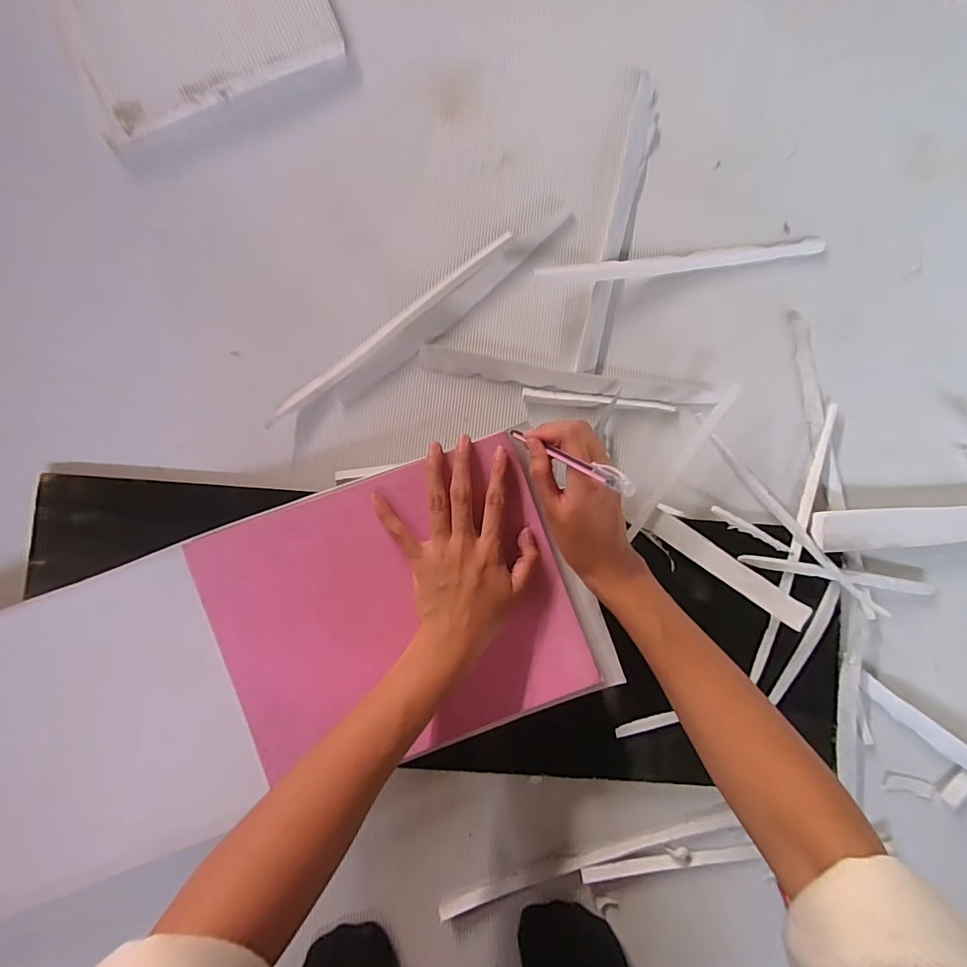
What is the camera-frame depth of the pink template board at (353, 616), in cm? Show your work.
Opposite edges: (229, 677), (562, 557)
Actual size across the view ~ 28.2 cm
Size in pixels = sqrt((562 - 229)**2 + (677 - 557)**2) = 354 px
Focal length ~ 470 px
Depth = focal length * actual size / size in pixels = 470 * 28.2 / 354 = 37.4 cm
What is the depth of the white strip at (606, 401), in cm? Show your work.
Opposite edges: (521, 395), (677, 410)
Actual size across the view ~ 13.9 cm
Size in pixels = sqrt((677 - 521)**2 + (410 - 395)**2) = 157 px
Depth = focal length * actual size / size in pixels = 470 * 13.9 / 157 = 41.6 cm
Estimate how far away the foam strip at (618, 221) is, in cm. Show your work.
Opposite edges: (654, 82), (589, 372)
Actual size across the view ~ 26.4 cm
Size in pixels = sqrt((654 - 589)**2 + (372 - 82)**2) = 297 px
Depth = focal length * actual size / size in pixels = 470 * 26.4 / 297 = 41.8 cm
